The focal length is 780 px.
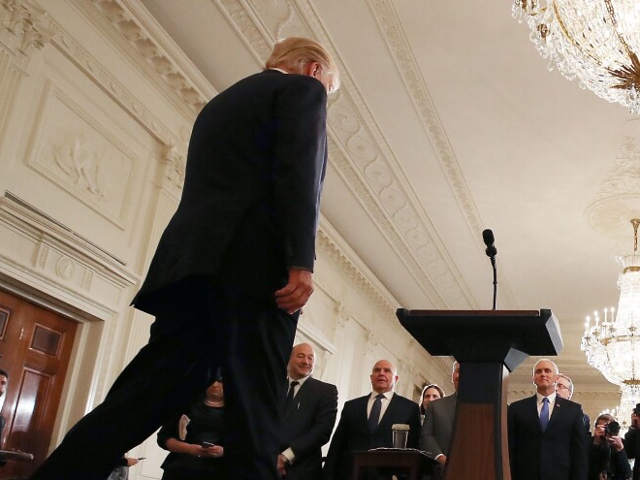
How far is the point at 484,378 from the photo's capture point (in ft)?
9.19

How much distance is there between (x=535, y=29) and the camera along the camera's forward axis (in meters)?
6.08

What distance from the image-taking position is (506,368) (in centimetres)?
289

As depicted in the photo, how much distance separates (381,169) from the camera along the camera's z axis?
9.43 meters

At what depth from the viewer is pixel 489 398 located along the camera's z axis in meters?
2.75

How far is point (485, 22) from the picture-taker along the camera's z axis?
6.92m

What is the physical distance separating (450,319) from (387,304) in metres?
10.6

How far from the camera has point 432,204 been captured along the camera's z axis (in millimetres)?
10233

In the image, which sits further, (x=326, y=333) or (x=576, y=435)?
(x=326, y=333)

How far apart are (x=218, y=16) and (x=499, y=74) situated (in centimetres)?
275

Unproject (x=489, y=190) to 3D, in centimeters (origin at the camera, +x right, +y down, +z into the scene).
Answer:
(213, -62, 982)

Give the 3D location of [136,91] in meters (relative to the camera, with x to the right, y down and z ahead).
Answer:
(-1.60, -1.29, 6.83)

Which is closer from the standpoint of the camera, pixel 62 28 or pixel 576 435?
pixel 576 435

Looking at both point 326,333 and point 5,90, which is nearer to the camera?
point 5,90

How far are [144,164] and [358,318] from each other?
19.5 feet

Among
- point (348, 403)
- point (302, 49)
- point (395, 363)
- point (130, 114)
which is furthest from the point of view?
point (395, 363)

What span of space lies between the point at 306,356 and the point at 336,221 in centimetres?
531

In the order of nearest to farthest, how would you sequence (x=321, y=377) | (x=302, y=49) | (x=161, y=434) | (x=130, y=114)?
1. (x=302, y=49)
2. (x=161, y=434)
3. (x=130, y=114)
4. (x=321, y=377)

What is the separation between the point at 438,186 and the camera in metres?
9.80

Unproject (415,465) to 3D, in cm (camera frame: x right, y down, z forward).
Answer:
(55, 130, 451)

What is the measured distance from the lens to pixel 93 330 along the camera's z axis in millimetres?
6366

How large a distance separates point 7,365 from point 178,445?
1815 mm

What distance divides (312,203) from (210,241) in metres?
0.28
